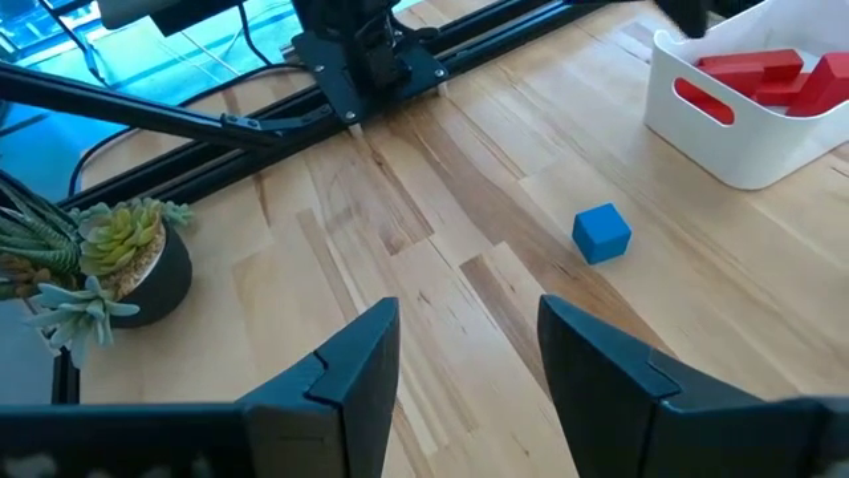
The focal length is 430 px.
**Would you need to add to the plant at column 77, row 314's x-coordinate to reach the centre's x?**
yes

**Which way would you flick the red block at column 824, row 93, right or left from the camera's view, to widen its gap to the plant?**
right

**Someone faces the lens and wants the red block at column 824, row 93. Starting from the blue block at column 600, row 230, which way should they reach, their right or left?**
left

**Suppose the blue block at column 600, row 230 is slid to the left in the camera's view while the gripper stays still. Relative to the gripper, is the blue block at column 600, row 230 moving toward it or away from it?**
toward it

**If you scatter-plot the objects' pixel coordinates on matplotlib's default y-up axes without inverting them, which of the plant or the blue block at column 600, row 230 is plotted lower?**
the blue block

